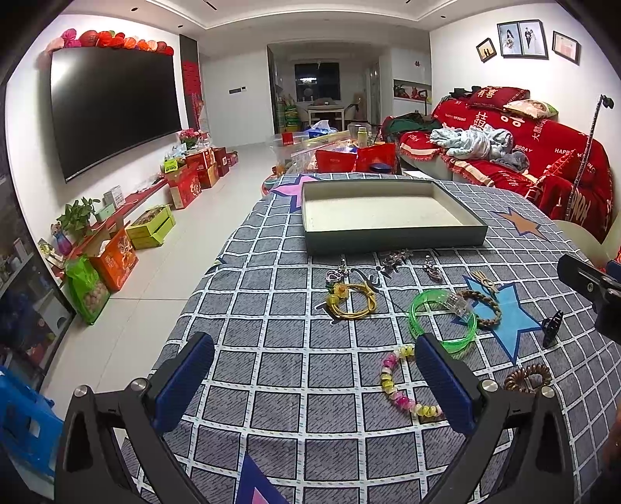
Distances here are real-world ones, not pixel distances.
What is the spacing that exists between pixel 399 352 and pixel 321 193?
35.7cm

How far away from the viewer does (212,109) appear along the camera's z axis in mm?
3781

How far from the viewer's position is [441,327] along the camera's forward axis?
0.694 feet

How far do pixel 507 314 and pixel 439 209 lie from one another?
0.882 feet

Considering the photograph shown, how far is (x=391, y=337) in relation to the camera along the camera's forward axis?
0.686 ft

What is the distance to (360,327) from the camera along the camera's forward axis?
22.2 centimetres

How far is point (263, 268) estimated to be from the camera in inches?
11.86

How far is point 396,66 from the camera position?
3246 millimetres

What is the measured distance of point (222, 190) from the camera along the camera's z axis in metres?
2.268

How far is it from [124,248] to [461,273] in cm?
167.8

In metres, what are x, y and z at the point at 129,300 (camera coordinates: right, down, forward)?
(-1.028, 0.197, 1.040)

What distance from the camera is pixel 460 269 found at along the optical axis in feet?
0.916

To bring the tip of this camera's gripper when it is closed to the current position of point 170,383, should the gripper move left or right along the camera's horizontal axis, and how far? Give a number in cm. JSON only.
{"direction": "left", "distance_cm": 4.9}

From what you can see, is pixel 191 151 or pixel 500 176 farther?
pixel 191 151

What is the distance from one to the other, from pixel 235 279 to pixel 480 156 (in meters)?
1.739

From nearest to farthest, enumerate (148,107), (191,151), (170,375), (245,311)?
(170,375)
(245,311)
(148,107)
(191,151)

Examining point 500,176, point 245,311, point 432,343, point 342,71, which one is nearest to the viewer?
point 432,343

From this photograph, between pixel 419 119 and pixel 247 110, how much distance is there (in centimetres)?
328.6

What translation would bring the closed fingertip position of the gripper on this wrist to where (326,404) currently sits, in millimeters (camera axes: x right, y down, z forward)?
(10, 74, 33)

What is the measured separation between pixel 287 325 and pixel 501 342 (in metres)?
0.227

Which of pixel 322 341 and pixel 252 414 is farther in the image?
pixel 322 341

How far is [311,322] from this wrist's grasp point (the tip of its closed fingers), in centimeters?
10.3

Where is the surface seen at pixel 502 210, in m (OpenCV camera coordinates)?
(0.453, -0.131, 0.432)

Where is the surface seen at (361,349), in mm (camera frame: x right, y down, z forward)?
(43, 75, 203)

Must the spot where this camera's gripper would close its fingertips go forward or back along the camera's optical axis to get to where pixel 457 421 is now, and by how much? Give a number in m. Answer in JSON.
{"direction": "back", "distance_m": 0.072}

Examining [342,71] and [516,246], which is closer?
[516,246]

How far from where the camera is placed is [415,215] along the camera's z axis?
1.292 ft
